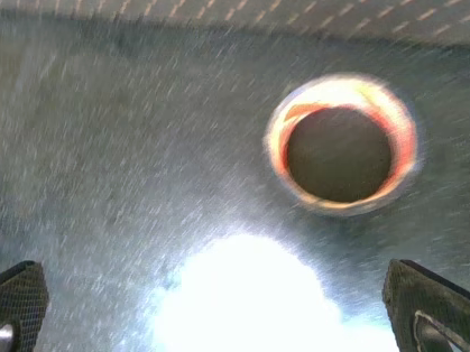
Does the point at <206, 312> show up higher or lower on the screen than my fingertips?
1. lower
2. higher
1
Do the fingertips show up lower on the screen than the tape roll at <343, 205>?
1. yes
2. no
1
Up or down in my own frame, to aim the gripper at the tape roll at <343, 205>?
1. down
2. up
1
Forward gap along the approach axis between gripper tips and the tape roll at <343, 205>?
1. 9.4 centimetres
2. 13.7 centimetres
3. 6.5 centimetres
2
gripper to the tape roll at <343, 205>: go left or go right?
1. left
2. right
2
